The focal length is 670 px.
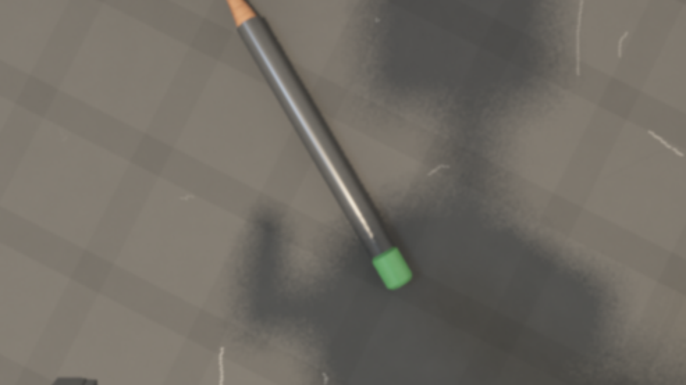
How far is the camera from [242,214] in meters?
0.203

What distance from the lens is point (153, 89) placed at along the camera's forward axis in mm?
205

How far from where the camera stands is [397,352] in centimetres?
20.1

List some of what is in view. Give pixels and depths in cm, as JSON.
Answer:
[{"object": "pen", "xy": [316, 139], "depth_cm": 19.5}]

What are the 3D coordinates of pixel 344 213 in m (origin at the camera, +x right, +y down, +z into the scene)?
(0.000, 0.006, 0.197)

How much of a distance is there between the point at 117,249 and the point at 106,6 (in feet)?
0.243

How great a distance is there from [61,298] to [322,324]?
79mm

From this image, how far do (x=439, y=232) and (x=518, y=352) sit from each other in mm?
43

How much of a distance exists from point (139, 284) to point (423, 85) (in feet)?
0.342

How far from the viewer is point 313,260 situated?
7.97 inches

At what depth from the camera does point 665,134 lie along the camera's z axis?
0.201 m

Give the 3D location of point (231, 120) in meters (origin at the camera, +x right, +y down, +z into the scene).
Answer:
(-0.034, -0.022, 0.204)

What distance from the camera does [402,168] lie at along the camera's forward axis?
20.2 cm

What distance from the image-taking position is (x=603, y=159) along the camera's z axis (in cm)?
20.1

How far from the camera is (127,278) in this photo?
0.204 meters
